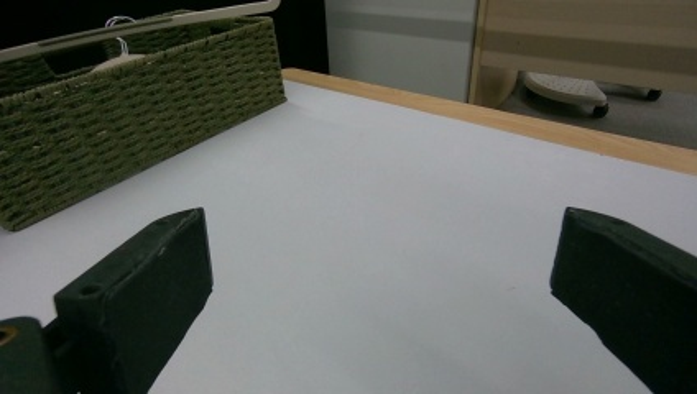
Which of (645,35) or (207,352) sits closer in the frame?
(207,352)

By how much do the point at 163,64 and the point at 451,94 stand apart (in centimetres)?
136.5

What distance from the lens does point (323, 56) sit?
163.5 cm

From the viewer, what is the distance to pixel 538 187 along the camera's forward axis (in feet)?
1.110

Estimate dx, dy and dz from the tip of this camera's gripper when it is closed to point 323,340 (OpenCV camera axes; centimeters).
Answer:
(-2.5, 8.8, 12.2)

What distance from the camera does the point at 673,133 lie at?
58.30 inches

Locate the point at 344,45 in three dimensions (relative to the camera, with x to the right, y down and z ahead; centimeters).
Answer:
(-1.7, -72.0, 169.1)

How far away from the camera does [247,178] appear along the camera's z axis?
39.7 centimetres

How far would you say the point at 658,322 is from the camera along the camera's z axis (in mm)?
67

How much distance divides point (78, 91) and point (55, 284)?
0.192 m

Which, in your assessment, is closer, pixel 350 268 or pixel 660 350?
pixel 660 350

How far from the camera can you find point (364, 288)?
0.265 meters

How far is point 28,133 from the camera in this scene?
0.340 m

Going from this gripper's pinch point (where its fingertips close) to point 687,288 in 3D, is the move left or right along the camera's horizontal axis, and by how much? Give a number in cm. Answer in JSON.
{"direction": "right", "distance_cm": 4.9}

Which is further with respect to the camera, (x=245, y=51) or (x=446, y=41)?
(x=446, y=41)

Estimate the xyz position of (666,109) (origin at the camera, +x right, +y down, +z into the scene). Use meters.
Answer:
(1.477, -0.406, 1.645)

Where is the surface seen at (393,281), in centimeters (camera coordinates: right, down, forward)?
(3.4, 6.4, 26.8)

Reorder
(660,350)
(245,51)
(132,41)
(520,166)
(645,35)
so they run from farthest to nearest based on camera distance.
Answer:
(645,35)
(132,41)
(245,51)
(520,166)
(660,350)

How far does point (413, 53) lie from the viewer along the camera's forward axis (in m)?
1.543

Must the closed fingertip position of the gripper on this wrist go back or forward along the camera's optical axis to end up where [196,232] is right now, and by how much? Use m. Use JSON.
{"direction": "back", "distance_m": 0.030}

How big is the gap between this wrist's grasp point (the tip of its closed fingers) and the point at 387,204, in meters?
0.229

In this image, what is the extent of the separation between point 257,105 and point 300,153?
0.144 m

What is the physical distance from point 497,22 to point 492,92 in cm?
40.0

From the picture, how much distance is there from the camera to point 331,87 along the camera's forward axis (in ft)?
2.121

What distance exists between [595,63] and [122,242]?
146.0cm

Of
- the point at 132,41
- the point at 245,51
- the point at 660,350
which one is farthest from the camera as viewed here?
the point at 132,41

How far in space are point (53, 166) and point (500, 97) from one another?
6.099 ft
